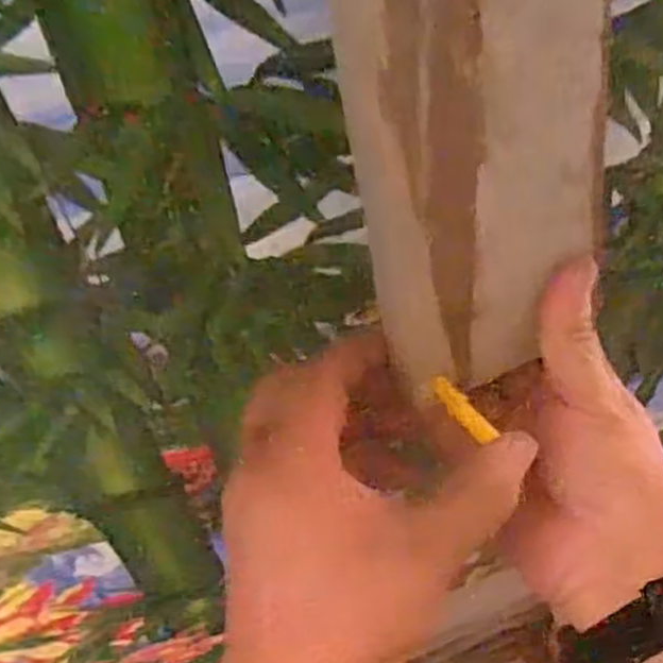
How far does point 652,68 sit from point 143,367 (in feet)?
0.775

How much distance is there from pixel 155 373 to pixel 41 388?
4.2cm

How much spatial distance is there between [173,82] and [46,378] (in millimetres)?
129

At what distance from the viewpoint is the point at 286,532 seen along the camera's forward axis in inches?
10.75

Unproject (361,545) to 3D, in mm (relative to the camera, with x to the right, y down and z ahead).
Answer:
(10, 71, 270)

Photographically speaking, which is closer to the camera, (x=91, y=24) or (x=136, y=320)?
(x=91, y=24)

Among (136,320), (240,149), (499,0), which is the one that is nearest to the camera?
(499,0)

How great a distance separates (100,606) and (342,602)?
0.826 ft

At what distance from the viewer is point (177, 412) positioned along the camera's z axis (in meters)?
0.384

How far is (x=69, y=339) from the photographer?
0.338 meters

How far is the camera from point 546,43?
273mm

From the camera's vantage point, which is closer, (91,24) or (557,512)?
(91,24)

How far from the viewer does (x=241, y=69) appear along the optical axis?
28.7 cm

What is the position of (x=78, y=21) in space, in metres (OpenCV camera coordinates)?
(-0.066, -0.081, 0.264)

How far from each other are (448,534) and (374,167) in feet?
0.402

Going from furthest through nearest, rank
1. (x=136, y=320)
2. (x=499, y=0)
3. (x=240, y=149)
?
(x=136, y=320)
(x=240, y=149)
(x=499, y=0)

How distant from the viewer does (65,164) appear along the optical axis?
0.290 metres

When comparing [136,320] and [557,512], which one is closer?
[557,512]

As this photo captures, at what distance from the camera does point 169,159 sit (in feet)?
0.988

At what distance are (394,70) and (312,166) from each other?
0.066 metres

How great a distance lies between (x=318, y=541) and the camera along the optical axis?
0.886 feet

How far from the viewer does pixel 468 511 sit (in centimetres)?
27.8

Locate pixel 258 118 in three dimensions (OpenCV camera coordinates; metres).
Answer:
(-0.021, -0.067, 0.300)
